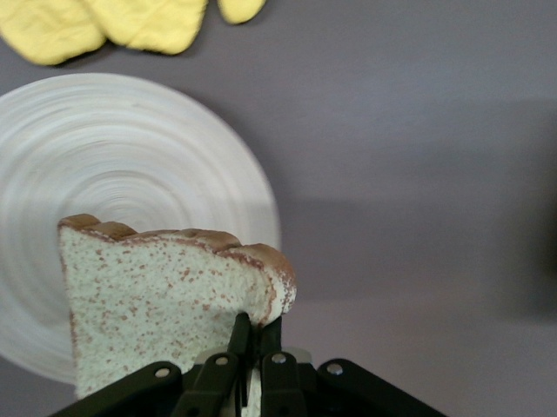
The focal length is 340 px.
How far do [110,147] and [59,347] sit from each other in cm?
21.3

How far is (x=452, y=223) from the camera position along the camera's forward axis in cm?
38.1

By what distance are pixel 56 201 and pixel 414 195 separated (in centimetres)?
36.3

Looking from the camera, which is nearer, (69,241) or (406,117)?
(69,241)

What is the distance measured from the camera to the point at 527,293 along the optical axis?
41.3cm

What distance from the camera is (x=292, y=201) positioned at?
14.04 inches

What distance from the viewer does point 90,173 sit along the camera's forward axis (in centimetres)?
31.1

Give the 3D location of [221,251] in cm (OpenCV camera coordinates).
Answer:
(-2.7, 1.9, 15.5)

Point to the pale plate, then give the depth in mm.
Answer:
(130,174), 316 mm

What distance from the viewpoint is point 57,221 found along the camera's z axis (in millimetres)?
320

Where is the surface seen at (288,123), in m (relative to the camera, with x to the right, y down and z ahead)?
(0.008, -0.087, 0.338)

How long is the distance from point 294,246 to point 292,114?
0.139 m

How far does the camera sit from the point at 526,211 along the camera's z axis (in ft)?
1.273

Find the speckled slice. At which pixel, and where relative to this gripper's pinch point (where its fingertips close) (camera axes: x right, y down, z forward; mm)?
(166, 294), offset (-44, -19, -4)

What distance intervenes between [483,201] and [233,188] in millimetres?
281

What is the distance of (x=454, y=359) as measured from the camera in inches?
16.67

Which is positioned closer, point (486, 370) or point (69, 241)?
point (69, 241)

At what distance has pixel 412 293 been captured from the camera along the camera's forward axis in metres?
0.396

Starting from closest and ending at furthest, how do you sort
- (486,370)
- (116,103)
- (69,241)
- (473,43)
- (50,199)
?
(69,241) → (116,103) → (50,199) → (473,43) → (486,370)
